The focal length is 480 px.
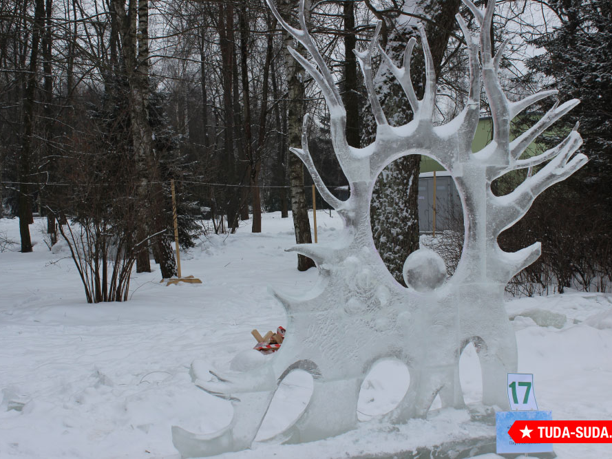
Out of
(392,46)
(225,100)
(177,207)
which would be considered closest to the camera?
(392,46)

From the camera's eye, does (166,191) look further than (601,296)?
Yes

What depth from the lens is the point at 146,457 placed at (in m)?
2.77

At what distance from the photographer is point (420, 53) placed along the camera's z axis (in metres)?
5.96

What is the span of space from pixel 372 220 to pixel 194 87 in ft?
53.7

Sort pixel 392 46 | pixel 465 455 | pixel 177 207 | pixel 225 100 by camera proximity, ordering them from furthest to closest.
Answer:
pixel 225 100, pixel 177 207, pixel 392 46, pixel 465 455

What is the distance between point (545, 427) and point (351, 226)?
147 centimetres

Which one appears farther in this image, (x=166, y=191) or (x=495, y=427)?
(x=166, y=191)

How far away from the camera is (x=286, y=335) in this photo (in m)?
2.52

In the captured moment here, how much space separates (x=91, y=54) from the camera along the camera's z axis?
26.1ft

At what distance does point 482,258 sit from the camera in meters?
2.70

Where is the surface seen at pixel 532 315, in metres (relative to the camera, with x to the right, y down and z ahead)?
(2.48, 0.94, 5.21)

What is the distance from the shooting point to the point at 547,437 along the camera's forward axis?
2493 millimetres

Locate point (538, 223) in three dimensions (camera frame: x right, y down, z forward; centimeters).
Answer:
(371, -10, 758)

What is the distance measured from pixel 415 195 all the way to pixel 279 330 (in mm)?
2443

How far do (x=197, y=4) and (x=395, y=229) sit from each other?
7199 mm

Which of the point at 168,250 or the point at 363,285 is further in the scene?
the point at 168,250

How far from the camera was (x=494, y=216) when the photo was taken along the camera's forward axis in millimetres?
2720

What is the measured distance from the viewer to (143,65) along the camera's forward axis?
29.0 feet

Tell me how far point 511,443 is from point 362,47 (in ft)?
30.5

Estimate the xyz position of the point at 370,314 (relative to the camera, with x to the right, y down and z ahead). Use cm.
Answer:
(35, 46, 259)

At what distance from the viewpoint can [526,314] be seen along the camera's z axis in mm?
5303

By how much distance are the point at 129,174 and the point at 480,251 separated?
19.7 feet
